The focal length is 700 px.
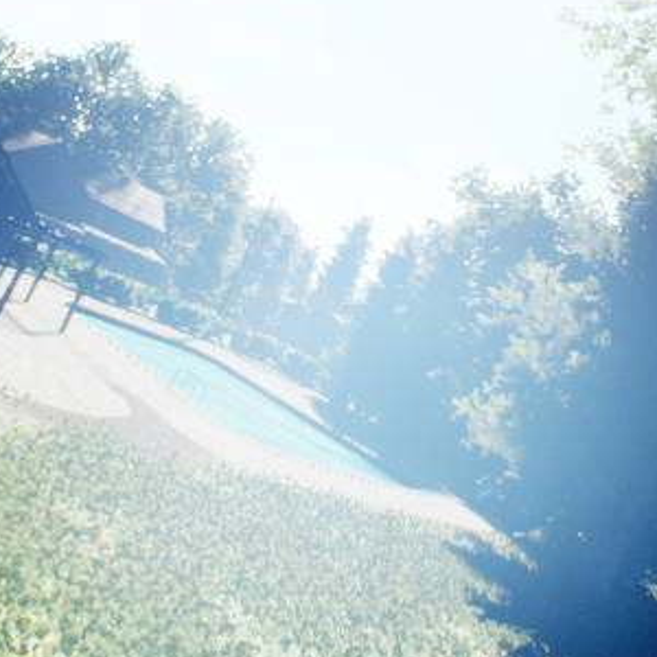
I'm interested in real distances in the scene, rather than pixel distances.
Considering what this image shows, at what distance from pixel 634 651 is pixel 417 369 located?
24.8 m

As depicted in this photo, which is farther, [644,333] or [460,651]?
[644,333]

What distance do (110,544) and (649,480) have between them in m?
13.2

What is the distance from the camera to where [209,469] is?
659 inches

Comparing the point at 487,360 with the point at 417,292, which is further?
the point at 417,292

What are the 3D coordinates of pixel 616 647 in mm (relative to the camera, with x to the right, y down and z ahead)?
(6726, 7207, 17480)

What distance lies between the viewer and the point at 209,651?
8.85 metres

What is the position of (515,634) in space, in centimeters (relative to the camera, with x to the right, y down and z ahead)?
(373, 587, 1488)

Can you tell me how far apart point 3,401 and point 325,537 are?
717cm

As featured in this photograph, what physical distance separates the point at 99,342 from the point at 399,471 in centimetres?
1300

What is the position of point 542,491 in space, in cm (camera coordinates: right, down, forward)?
(643, 470, 2182)

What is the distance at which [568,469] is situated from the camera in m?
18.7

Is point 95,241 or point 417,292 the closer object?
point 417,292

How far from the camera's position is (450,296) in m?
41.8

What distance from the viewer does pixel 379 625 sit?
12108 mm

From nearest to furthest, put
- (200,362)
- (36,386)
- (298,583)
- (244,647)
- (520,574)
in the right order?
1. (244,647)
2. (298,583)
3. (36,386)
4. (520,574)
5. (200,362)

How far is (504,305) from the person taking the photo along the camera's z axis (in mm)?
23357

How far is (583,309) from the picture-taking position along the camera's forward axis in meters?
21.5

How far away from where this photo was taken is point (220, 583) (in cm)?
1094

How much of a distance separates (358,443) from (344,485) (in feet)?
34.4

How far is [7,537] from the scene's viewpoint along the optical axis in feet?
30.1

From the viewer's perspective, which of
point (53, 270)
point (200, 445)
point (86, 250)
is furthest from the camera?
point (53, 270)

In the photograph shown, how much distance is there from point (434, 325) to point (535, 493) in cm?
2066
